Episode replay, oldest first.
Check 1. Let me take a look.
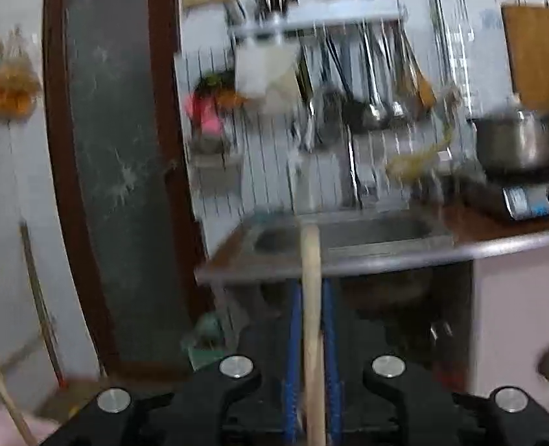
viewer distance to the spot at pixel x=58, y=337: 66.6 inches
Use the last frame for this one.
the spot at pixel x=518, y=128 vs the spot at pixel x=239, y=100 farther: The spot at pixel x=239, y=100
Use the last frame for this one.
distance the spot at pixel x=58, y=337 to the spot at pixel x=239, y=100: 55.7 inches
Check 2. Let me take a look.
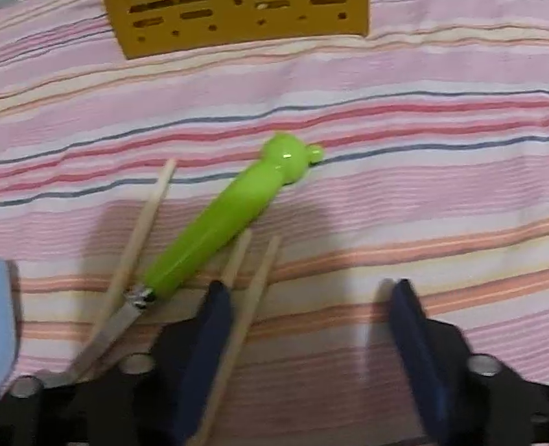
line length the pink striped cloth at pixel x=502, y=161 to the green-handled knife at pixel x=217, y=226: 4.5 inches
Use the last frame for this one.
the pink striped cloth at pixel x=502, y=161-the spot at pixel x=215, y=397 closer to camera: The spot at pixel x=215, y=397
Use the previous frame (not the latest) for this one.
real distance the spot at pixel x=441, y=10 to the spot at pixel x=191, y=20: 35.5 inches
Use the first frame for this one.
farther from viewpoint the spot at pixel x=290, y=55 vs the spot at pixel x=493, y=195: The spot at pixel x=290, y=55
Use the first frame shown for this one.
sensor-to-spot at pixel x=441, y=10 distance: 46.0 inches
